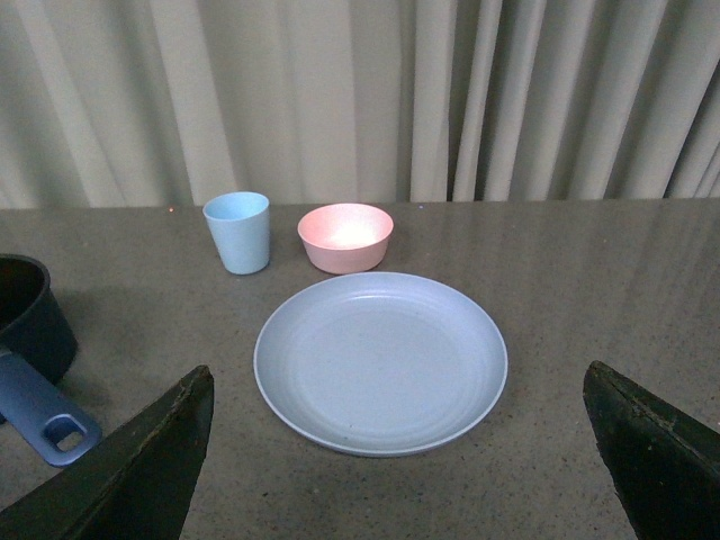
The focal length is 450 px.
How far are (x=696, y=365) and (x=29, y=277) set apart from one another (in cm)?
65.1

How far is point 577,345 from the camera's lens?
0.442 m

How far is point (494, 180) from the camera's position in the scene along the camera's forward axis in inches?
27.83

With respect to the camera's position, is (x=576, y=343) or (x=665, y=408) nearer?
(x=665, y=408)

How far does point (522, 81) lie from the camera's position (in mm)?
603

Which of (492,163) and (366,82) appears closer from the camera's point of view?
(366,82)

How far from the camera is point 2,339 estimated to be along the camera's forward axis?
1.145 ft

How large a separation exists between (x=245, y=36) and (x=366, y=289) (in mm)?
391

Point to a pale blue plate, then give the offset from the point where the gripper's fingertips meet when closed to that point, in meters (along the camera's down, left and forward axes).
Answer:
[380,360], offset (0.057, -0.011, 0.318)

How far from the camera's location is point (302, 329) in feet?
1.467

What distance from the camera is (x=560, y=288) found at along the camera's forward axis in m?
0.523

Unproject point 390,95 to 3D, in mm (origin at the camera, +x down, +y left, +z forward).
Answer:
(-260, -44, 644)

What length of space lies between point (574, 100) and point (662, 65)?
119mm

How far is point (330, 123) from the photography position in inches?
25.39

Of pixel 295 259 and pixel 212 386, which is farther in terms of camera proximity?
pixel 295 259

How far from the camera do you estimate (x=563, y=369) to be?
0.416 meters

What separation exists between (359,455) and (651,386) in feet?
0.895

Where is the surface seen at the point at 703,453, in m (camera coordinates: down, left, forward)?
(0.028, -0.054, 0.070)
